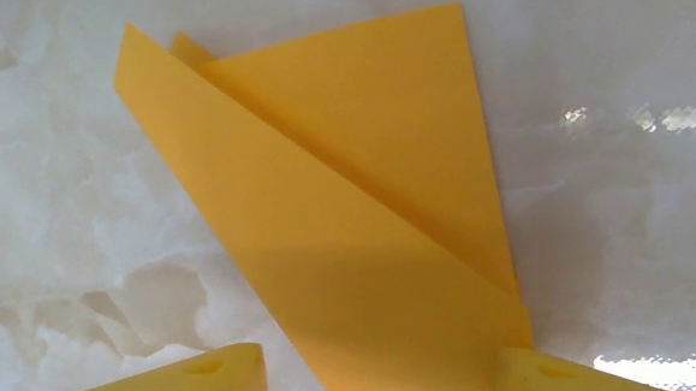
**Question:** What forward distance along the gripper's axis separates the fingertips from the paper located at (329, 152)?
**Answer:** 27 mm from the fingertips.

**Question:** Figure out if the end effector must move up or down in its own image frame to point at the paper.
**Answer:** Direction: up.

**Question:** Lateral offset direction of the paper relative to the TCP: left or right?
**Answer:** Going by the photo, left.

